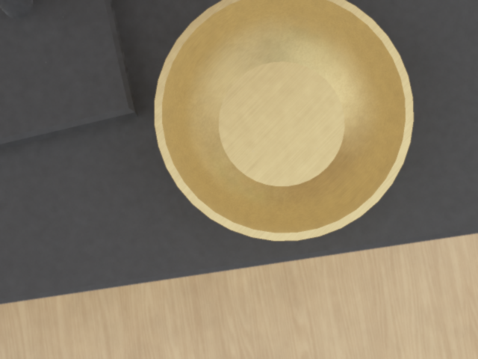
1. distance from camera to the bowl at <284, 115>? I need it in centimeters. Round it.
roughly 40 cm
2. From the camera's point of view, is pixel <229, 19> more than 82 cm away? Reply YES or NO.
NO
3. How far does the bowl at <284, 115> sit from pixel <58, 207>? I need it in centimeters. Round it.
roughly 10 cm
